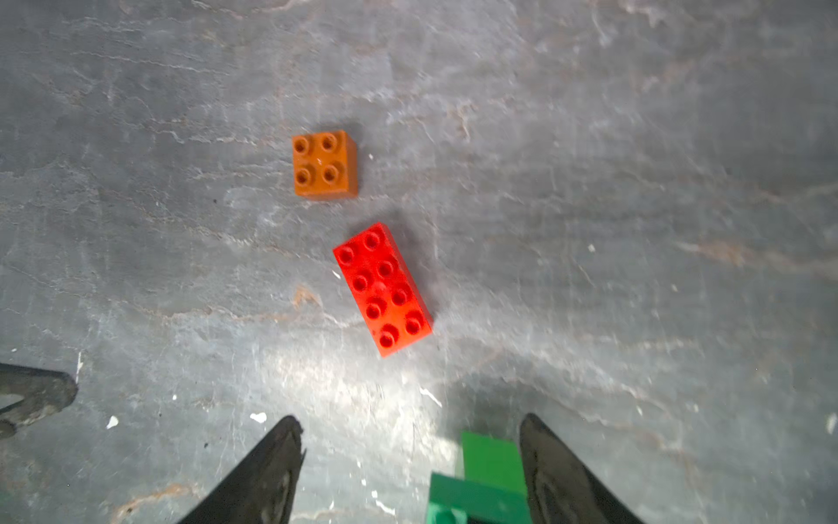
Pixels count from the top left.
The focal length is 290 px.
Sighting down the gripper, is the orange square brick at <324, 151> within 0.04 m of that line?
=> no
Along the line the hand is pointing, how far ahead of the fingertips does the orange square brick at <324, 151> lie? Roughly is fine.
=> 4 in.
